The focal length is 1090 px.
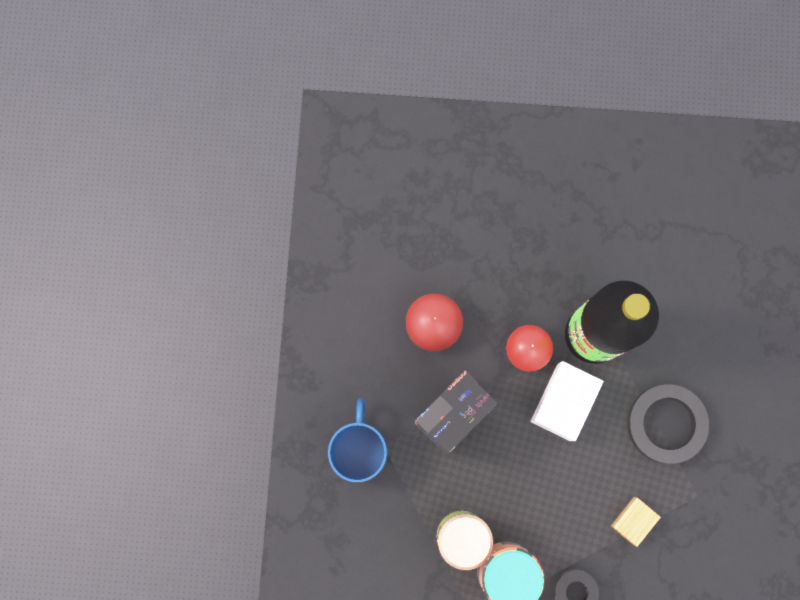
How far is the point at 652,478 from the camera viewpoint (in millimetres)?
1596

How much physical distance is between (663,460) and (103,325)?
1210 millimetres

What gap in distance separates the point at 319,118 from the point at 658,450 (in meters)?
0.71

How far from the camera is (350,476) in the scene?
1.60 m

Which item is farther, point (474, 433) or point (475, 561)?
point (474, 433)

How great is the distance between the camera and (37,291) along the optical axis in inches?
88.88

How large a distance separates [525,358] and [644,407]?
19.1 centimetres

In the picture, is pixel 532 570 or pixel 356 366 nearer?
pixel 532 570

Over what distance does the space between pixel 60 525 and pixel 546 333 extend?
1.15 metres

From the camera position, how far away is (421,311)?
5.123 feet

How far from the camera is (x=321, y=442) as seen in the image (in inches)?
63.30

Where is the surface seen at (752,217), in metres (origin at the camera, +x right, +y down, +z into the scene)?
(0.533, -0.125, 1.650)

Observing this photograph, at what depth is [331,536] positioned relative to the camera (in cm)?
158.8

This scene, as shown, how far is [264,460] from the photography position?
220.4 cm

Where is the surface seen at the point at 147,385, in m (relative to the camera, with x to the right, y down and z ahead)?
(-0.516, 0.175, 2.228)

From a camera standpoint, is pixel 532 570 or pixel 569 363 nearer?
pixel 532 570

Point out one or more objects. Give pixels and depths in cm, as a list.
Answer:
- jar (511,573): 145.1 cm
- bottle (612,322): 136.2 cm

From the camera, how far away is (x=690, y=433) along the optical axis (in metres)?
1.60
